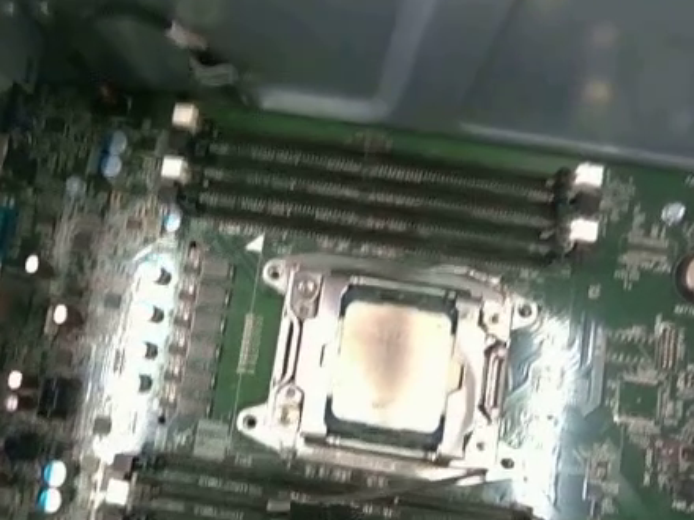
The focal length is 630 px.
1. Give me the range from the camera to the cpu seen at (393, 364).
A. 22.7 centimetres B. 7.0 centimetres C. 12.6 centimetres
A
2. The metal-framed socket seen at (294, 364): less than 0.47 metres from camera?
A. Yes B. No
A
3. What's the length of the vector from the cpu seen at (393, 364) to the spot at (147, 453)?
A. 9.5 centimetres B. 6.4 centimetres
A
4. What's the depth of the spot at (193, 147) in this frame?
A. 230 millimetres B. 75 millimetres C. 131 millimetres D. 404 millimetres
A
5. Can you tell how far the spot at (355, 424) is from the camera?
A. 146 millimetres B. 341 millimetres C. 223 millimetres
C
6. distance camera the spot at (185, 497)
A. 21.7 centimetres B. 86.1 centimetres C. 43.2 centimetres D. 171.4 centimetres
A
